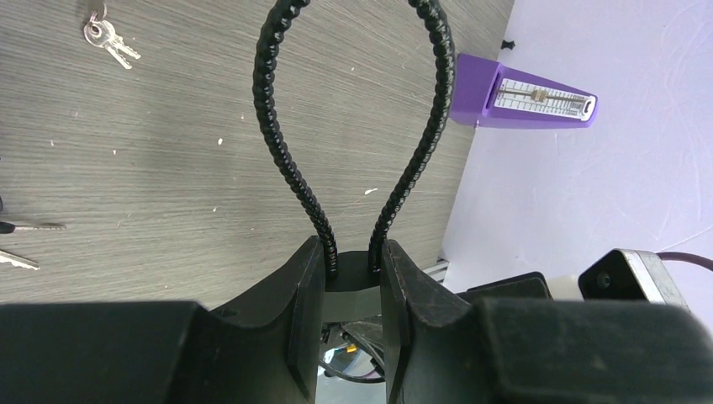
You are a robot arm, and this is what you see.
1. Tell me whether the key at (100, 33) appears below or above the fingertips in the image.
above
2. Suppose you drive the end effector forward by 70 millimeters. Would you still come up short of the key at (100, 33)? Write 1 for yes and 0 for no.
1
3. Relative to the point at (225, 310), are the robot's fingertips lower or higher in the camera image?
higher
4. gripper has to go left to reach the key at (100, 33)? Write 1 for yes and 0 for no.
1
